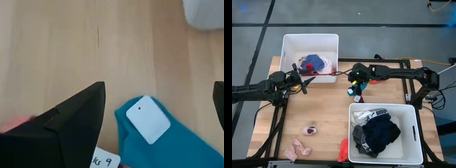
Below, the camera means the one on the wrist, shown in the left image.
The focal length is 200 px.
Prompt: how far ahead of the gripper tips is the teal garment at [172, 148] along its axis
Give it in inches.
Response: 3.6 in

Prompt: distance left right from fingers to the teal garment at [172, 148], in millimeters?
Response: right by 28 mm

